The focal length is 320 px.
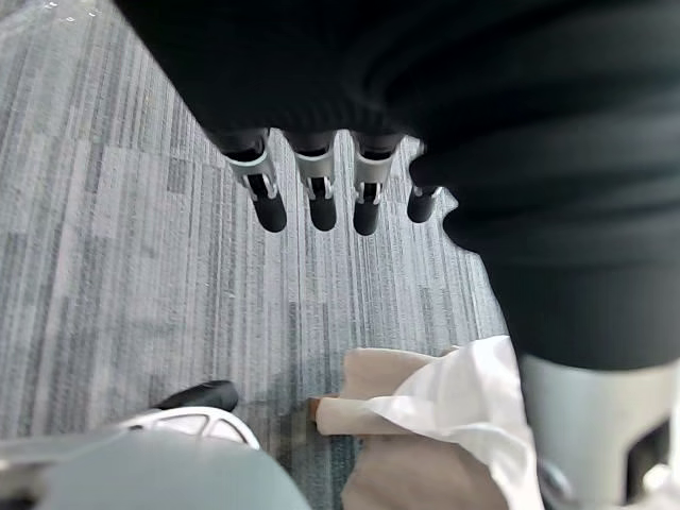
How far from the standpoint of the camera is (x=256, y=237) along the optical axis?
24.46 inches

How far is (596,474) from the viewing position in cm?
7.1

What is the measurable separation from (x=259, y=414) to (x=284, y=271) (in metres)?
0.259

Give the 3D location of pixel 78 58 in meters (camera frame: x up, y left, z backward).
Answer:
(0.364, 0.479, -0.564)

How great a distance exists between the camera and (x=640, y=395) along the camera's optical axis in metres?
0.062

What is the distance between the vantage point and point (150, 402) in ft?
1.633

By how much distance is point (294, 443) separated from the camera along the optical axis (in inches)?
22.67

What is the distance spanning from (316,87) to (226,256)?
565mm

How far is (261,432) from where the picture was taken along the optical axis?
1.826 feet

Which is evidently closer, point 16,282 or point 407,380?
point 407,380

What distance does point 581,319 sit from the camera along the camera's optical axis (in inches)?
2.40

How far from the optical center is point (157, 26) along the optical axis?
2.37 inches

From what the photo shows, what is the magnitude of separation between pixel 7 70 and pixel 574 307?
81.9cm

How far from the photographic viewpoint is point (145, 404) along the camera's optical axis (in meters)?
0.495

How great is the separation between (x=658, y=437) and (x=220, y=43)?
0.117 metres

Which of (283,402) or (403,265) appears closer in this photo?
(283,402)

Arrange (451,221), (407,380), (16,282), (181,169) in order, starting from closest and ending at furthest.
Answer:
(451,221)
(407,380)
(16,282)
(181,169)

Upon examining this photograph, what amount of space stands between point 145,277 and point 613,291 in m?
0.607

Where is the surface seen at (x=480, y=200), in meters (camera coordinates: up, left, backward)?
(0.012, -0.025, -0.061)

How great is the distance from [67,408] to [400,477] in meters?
0.465

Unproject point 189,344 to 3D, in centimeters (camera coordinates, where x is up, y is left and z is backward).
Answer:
(-13.3, 26.5, -53.6)

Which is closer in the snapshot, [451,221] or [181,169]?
[451,221]

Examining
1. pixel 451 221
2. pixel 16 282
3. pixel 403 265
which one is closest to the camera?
pixel 451 221
